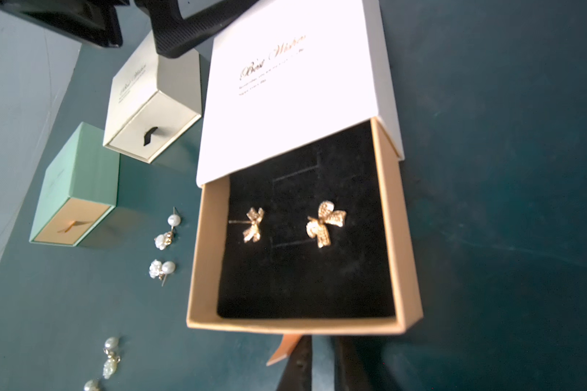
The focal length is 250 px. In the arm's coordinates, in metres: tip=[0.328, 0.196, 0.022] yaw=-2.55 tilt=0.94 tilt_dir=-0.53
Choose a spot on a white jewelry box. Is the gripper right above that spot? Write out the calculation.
White jewelry box: at (294, 85)
Where the gripper would land: (330, 343)
Gap right in the image: about 0.004 m
Gap up in the image: about 0.097 m
Image right, in the arm's axes = (cos(yaw), sin(yaw)) = (cos(-2.55), sin(-2.55)) = (-0.830, -0.558)
Image up, in the arm's axes = (-sin(yaw), cos(yaw)) = (0.558, -0.830)
Move = gap right * image right + gap up * image up = 0.004 * (-0.830, -0.558) + 0.097 * (0.558, -0.830) = (0.051, -0.083) m
New position = tip + move = (0.328, 0.196) + (0.051, -0.083) = (0.379, 0.113) m
Distance to move = sqrt(0.051^2 + (-0.083)^2) = 0.097 m
Lined up (within 0.02 m)? 0.097 >= 0.02, so no
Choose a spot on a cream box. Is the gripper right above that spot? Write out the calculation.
Cream box: at (150, 105)
Where the gripper would land: (330, 343)
Gap right in the image: about -0.136 m
Gap up in the image: about 0.149 m
Image right, in the arm's axes = (cos(yaw), sin(yaw)) = (cos(-2.55), sin(-2.55)) = (-0.830, -0.558)
Image up, in the arm's axes = (-sin(yaw), cos(yaw)) = (0.558, -0.830)
Move = gap right * image right + gap up * image up = -0.136 * (-0.830, -0.558) + 0.149 * (0.558, -0.830) = (0.196, -0.048) m
New position = tip + move = (0.328, 0.196) + (0.196, -0.048) = (0.524, 0.148) m
Distance to move = sqrt(0.196^2 + (-0.048)^2) = 0.202 m
Lined up (within 0.02 m)? 0.202 >= 0.02, so no
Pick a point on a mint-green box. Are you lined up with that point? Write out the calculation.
Mint-green box: at (74, 180)
Where the gripper would land: (330, 343)
Gap right in the image: about -0.255 m
Gap up in the image: about 0.116 m
Image right, in the arm's axes = (cos(yaw), sin(yaw)) = (cos(-2.55), sin(-2.55)) = (-0.830, -0.558)
Image up, in the arm's axes = (-sin(yaw), cos(yaw)) = (0.558, -0.830)
Move = gap right * image right + gap up * image up = -0.255 * (-0.830, -0.558) + 0.116 * (0.558, -0.830) = (0.276, 0.046) m
New position = tip + move = (0.328, 0.196) + (0.276, 0.046) = (0.604, 0.242) m
Distance to move = sqrt(0.276^2 + 0.046^2) = 0.280 m
Lined up (within 0.02 m)? 0.280 >= 0.02, so no
